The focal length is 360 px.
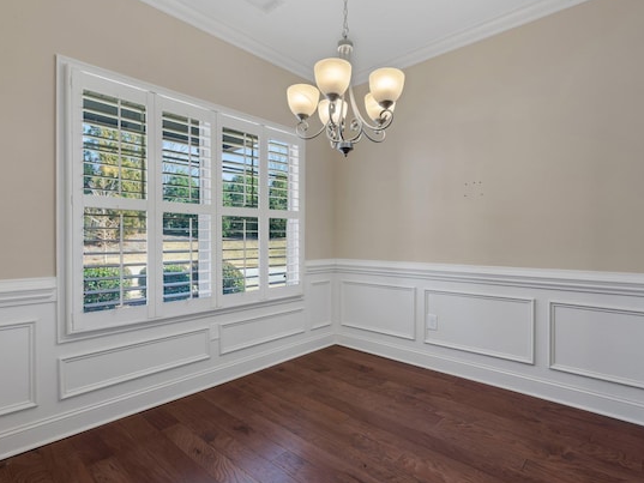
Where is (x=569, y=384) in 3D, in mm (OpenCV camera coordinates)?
(1825, 1055, 2615)

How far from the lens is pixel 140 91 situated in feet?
8.38

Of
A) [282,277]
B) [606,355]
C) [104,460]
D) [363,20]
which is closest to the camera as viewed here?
[104,460]

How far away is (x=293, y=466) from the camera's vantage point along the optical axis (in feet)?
6.47

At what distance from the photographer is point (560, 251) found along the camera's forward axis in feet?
8.69

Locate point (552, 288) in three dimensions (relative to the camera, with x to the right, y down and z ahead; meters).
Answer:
(1.74, 0.35, 2.68)

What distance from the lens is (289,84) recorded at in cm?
362

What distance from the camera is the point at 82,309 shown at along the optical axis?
230 cm

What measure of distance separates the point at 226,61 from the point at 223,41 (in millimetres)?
159

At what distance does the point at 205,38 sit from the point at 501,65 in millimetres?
2411

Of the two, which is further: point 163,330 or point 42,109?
point 163,330

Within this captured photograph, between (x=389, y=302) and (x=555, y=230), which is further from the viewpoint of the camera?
(x=389, y=302)

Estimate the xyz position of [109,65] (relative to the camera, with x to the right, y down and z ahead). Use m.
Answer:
(-1.41, -1.17, 2.44)

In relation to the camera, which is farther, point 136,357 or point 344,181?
point 344,181

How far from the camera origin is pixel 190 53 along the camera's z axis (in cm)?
287

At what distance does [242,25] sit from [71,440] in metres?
3.24

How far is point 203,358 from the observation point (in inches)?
116

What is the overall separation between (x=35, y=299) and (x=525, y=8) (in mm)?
3911

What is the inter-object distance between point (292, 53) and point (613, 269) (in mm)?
3174

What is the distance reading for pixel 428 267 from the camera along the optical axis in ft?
10.9

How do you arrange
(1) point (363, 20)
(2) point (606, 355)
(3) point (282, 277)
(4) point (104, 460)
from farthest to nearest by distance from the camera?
(3) point (282, 277)
(1) point (363, 20)
(2) point (606, 355)
(4) point (104, 460)

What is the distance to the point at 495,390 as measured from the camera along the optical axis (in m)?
2.88

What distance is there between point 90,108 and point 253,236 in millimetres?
1479
